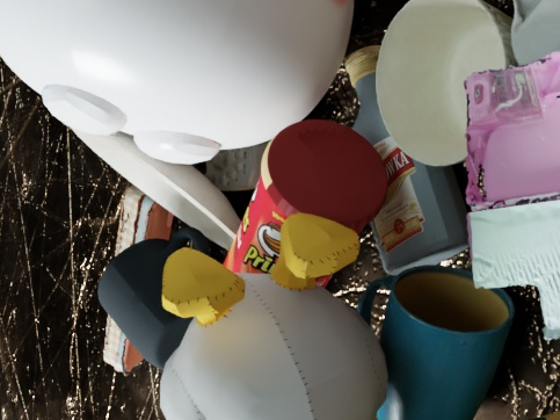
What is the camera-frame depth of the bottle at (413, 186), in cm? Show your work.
Edge pixels: (379, 46), (426, 264)
True size parallel to the image plane ≈ 16.1 cm
Size in pixels = sqrt((426 - 379)^2 + (264 - 46)^2) = 223 px
Focal length ≈ 1060 px
Depth = focal length * true size / size in pixels = 1060 * 16.1 / 223 = 76.5 cm
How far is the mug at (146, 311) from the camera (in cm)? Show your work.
Edge pixels: (191, 228), (150, 364)
True size parallel to the image plane ≈ 12.5 cm
Size in pixels = sqrt((191 - 150)^2 + (364 - 228)^2) = 142 px
Depth = focal length * true size / size in pixels = 1060 * 12.5 / 142 = 93.3 cm
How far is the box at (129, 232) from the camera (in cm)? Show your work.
Edge pixels: (144, 193), (122, 373)
True size parallel to the image plane ≈ 17.3 cm
Size in pixels = sqrt((144 - 122)^2 + (373 - 193)^2) = 181 px
Depth = focal length * true size / size in pixels = 1060 * 17.3 / 181 = 101.3 cm
